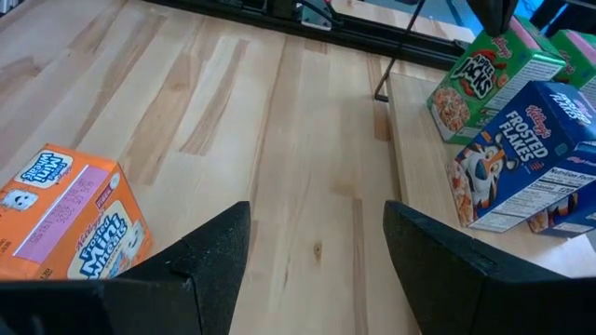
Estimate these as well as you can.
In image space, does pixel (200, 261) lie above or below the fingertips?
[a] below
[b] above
a
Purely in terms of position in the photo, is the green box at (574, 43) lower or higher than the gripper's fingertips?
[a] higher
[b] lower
a
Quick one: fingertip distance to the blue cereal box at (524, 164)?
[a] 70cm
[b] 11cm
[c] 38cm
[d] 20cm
d
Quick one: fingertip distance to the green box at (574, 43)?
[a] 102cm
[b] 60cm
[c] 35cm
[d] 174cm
c
